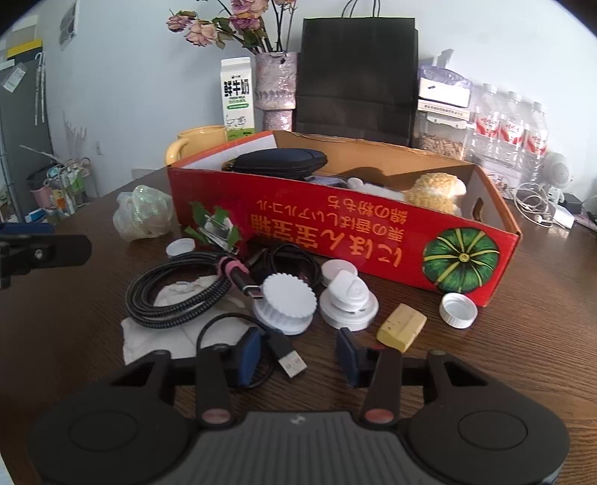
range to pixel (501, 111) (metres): 0.404
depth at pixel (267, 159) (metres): 0.251
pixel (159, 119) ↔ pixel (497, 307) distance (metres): 1.199
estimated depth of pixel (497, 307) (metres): 0.193
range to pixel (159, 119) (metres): 0.900
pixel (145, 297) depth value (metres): 0.192
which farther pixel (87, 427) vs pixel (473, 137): pixel (473, 137)
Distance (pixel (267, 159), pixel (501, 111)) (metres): 0.541
